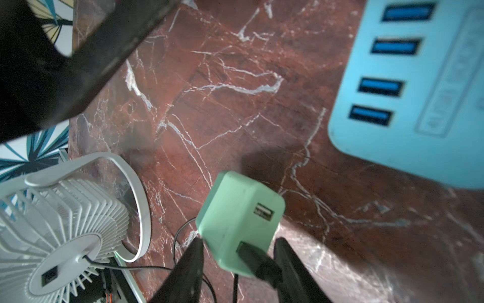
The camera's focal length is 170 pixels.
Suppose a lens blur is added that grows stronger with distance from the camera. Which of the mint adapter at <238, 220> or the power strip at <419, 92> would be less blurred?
the power strip
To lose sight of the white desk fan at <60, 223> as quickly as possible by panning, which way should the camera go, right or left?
right
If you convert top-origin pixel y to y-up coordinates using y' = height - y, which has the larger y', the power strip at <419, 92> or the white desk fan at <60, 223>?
the power strip
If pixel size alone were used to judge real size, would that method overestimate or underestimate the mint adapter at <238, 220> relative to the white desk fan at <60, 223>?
overestimate
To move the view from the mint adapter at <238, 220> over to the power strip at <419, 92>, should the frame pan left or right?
right
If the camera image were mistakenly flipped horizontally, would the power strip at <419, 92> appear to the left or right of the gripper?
left
